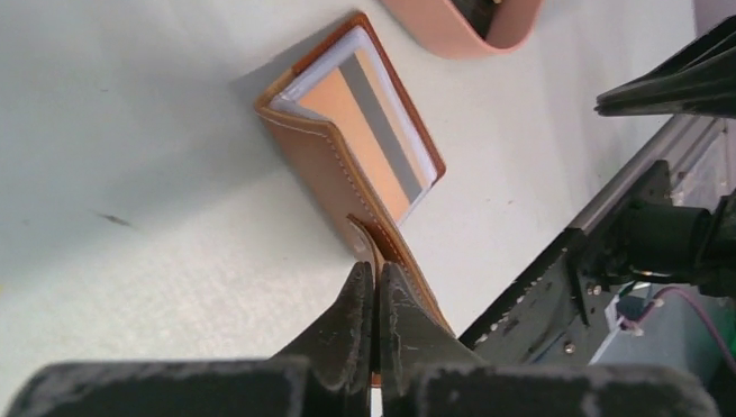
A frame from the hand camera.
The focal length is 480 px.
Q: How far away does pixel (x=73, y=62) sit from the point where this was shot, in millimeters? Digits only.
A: 171
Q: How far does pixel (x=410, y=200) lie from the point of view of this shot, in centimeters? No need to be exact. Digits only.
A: 26
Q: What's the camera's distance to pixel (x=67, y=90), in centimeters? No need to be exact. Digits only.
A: 17
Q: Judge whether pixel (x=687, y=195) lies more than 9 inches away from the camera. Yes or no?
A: Yes.
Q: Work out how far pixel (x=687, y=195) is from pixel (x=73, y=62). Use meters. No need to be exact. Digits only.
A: 0.59
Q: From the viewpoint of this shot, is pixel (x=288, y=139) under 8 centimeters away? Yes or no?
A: No.
